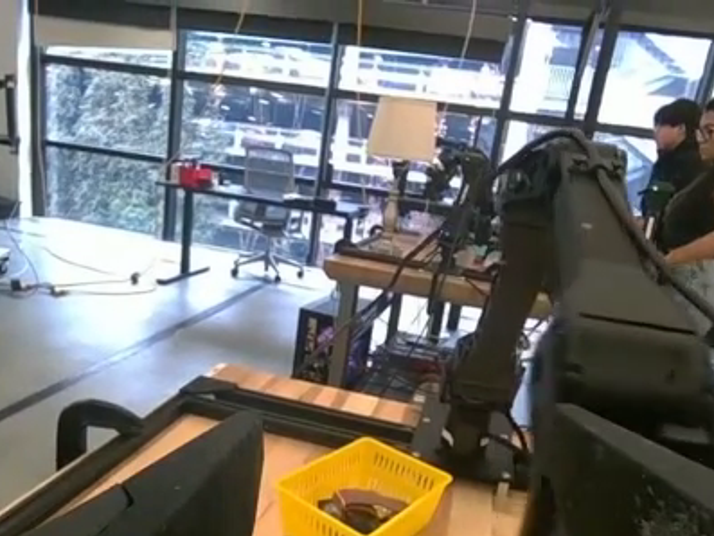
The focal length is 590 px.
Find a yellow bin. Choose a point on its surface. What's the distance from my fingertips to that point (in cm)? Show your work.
Where the fingertips would meet: pixel (412, 431), depth: about 11.0 cm
Yellow bin: pixel (367, 466), depth: about 64.3 cm
Ahead = object depth - fingertip depth = 64.3 - 11.0 = 53.3 cm
Right of the fingertips: about 0.1 cm
Down from the fingertips: about 13.2 cm
Total distance = sqrt(ahead^2 + right^2 + down^2) = sqrt(53.3^2 + 0.1^2 + 13.2^2) = 54.9 cm
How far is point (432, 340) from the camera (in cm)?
335.5
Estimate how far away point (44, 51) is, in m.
4.886
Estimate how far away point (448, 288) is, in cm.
192.0
